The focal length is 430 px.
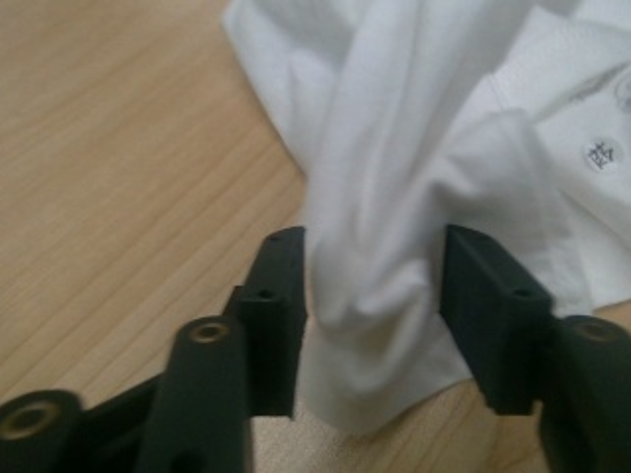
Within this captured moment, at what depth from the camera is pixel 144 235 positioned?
0.159m

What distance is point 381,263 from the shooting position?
0.097 metres

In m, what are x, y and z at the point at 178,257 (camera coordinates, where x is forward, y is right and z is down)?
(0.152, -0.048, 0.007)

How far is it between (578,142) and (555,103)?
0.018 metres

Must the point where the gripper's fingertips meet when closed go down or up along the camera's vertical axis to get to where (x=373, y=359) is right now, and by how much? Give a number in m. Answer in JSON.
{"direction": "down", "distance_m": 0.021}

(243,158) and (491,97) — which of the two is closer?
(491,97)

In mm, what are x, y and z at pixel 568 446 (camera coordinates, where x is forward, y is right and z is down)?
(61, 37, 31)

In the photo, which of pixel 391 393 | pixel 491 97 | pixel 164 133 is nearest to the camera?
pixel 391 393

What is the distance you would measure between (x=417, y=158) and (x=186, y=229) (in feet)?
0.289

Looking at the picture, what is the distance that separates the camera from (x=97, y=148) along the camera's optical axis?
182 millimetres

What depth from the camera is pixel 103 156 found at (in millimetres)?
179

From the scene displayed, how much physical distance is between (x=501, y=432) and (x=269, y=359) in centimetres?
7.3

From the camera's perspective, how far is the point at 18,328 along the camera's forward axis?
15.4cm

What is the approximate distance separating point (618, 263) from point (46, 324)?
0.185 m

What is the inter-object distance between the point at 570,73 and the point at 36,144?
211mm

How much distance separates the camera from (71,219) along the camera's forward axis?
169 millimetres

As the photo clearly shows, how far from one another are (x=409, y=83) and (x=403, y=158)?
26mm

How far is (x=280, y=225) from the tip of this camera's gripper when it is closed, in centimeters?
4.5

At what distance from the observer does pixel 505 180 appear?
0.093m

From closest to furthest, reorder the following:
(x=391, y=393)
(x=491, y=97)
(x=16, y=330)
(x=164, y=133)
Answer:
1. (x=391, y=393)
2. (x=491, y=97)
3. (x=16, y=330)
4. (x=164, y=133)

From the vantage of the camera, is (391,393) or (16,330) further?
(16,330)

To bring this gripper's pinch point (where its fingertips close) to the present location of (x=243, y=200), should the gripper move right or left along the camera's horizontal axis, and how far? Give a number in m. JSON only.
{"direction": "left", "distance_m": 0.039}

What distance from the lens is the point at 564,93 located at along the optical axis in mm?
128

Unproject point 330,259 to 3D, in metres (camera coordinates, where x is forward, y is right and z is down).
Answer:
(0.104, 0.004, 0.006)

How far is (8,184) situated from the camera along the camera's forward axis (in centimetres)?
18.4

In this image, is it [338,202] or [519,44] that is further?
[519,44]

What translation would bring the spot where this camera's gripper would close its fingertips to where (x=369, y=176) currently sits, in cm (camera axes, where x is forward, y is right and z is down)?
(-0.4, 0.0, -2.3)
